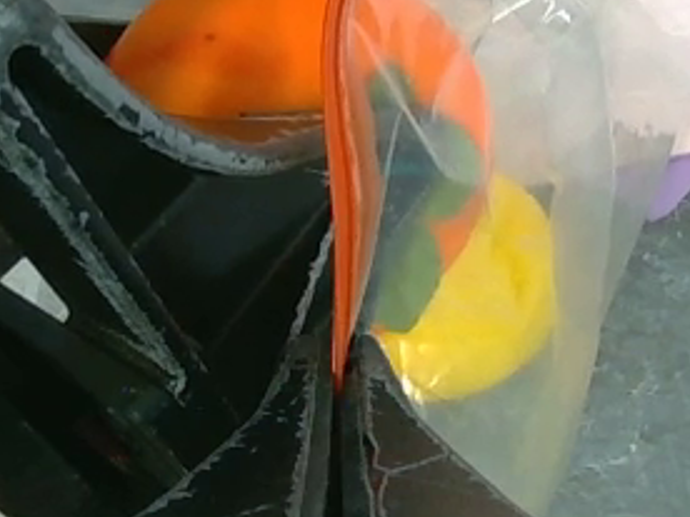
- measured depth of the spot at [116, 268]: 4.0 inches
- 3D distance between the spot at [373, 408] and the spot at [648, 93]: 11.2 inches
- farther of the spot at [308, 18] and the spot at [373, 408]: the spot at [308, 18]
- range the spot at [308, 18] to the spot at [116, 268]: 2.3 inches
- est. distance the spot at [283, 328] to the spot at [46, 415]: 1.4 inches
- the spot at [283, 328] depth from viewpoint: 5.6 inches
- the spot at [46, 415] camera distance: 5.2 inches
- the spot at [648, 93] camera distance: 14.3 inches
